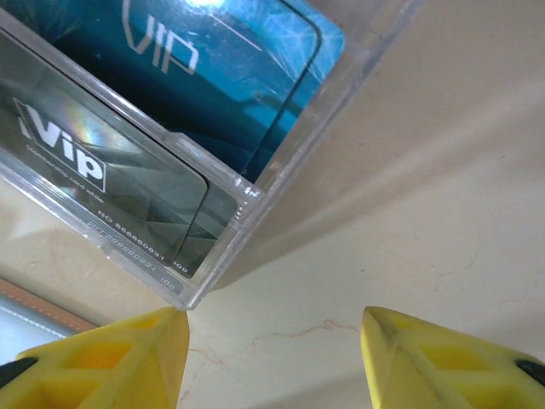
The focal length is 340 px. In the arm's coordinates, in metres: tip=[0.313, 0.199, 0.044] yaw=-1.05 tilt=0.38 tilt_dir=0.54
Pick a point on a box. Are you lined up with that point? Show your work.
Box: pixel (162, 119)
Where the gripper would land: (275, 289)
Gap right in the picture ≈ -0.028 m
Gap up in the picture ≈ 0.055 m
Picture right, in the arm's axes = (cos(yaw), sin(yaw)) = (cos(-1.05), sin(-1.05)) = (0.498, -0.867)
Picture up, in the arm's axes = (-sin(yaw), cos(yaw)) = (0.867, 0.498)
Move = gap right * picture right + gap up * picture up = -0.028 * (0.498, -0.867) + 0.055 * (0.867, 0.498) = (0.034, 0.052) m
Target = tip + move = (0.313, 0.199) + (0.034, 0.052) = (0.347, 0.251) m
Distance to move = sqrt(0.034^2 + 0.052^2) = 0.062 m
Lined up (within 0.02 m)? 0.062 >= 0.02, so no
